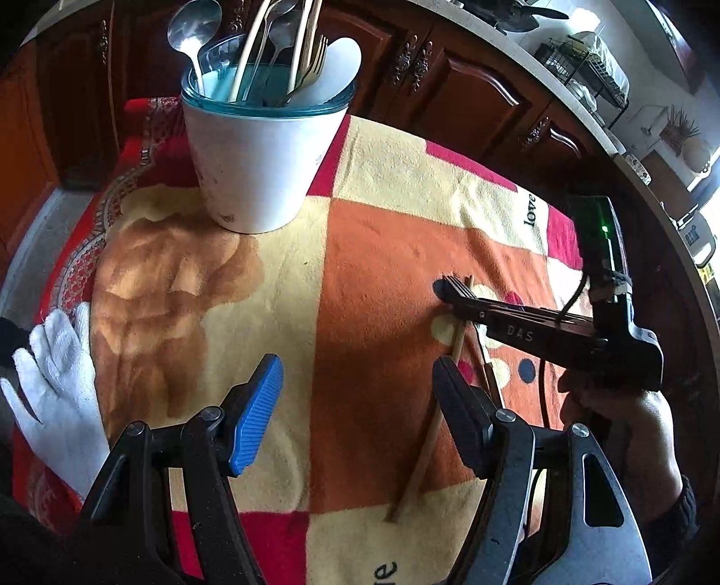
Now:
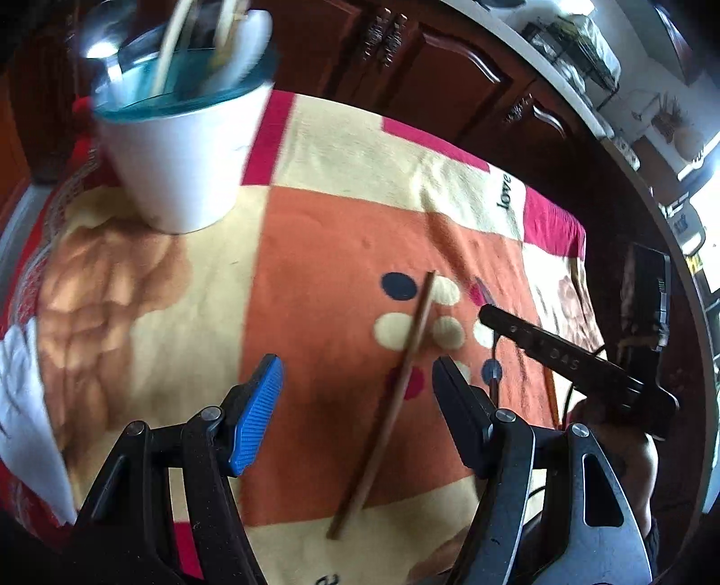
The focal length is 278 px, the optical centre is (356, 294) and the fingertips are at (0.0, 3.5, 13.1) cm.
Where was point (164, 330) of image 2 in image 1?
[236, 322]
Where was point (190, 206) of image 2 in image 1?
[264, 208]
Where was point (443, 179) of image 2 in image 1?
[478, 198]
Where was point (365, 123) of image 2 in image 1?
[411, 146]
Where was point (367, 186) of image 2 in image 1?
[415, 203]
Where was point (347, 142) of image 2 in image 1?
[396, 162]
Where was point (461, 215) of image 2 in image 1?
[495, 231]
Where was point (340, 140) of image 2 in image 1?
[391, 160]
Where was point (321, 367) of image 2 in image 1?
[383, 360]
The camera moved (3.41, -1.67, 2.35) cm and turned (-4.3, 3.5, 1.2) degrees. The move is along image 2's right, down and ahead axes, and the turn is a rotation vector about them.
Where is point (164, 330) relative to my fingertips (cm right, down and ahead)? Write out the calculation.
Same point in image 1: (236, 322)
Lens distortion: too large to triangulate
Depth ≈ 15.1 cm
Right of the camera ≈ -12.7 cm
Down from the camera ≈ 2.4 cm
Offset = (right, down, depth) − fingertips = (-12.7, 2.4, 15.1) − (0.0, 3.5, 13.1) = (-12.7, -1.1, 2.0) cm
Would closing now pinch that exact spot? no
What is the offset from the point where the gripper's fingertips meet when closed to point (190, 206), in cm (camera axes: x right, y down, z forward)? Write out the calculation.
Same point in image 1: (264, 208)
Lens distortion: too large to triangulate
Depth ≈ 16.1 cm
Right of the camera ≈ -11.5 cm
Down from the camera ≈ -6.1 cm
Offset = (right, down, depth) − fingertips = (-11.5, -6.1, 16.1) − (0.0, 3.5, 13.1) = (-11.5, -9.6, 3.0) cm
Would closing now pinch that exact spot? no
